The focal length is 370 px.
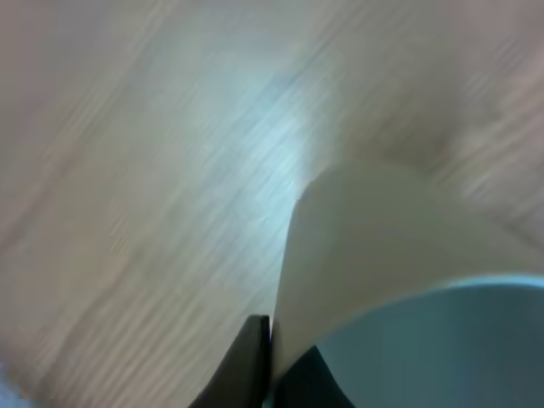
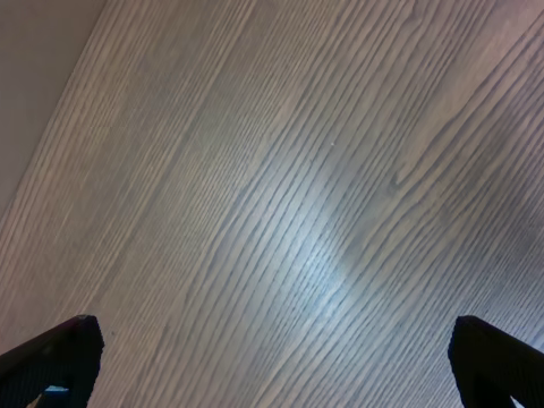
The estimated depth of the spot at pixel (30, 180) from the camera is 17 in.
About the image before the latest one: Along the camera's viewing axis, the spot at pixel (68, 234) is 12 in out.
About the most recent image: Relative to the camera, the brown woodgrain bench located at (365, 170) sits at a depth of 13 in.
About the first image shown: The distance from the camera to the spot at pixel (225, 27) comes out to 10 in.
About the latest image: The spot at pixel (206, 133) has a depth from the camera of 15 in.
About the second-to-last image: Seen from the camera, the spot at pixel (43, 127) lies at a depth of 11 in.
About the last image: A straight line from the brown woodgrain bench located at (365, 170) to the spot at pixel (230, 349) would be 9 in long.
